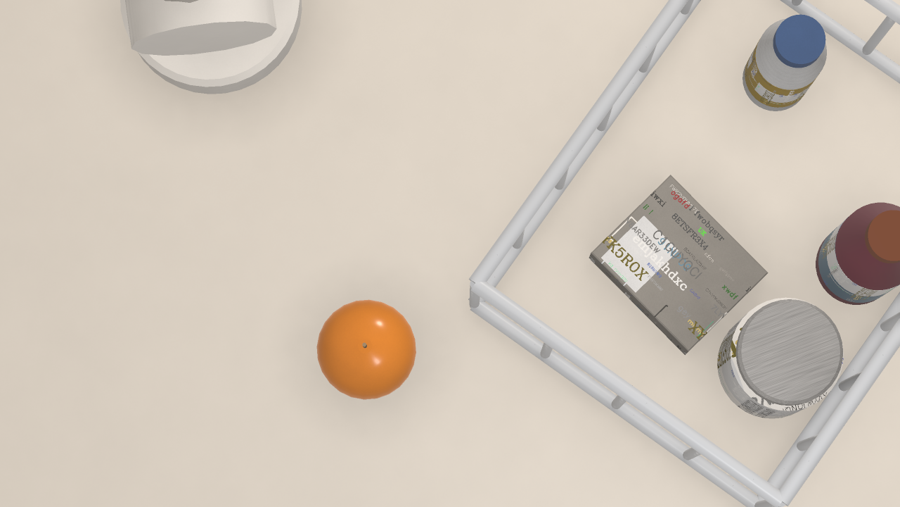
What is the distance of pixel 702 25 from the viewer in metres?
1.801

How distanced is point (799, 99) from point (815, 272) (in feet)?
0.362

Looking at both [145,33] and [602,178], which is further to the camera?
[602,178]

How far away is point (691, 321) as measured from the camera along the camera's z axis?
5.736ft

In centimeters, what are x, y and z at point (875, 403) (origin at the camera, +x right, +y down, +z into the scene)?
(27.0, 9.5, 177.3)

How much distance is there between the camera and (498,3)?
1803 millimetres

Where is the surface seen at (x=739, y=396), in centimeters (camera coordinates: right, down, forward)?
(17.8, 8.8, 171.9)

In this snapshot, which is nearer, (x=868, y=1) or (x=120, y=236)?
(x=868, y=1)

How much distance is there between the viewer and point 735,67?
5.898 ft

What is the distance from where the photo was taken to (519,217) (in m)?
1.651

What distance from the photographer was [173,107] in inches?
70.72

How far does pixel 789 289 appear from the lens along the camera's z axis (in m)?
1.781

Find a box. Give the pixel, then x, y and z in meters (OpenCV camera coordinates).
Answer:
(678, 265), at (0.143, 0.007, 1.752)

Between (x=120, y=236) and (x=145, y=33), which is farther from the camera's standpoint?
(x=120, y=236)

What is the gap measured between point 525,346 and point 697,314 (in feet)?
0.363

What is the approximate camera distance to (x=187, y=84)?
1769mm

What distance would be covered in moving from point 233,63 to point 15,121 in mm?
151

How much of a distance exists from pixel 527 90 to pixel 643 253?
0.439ft
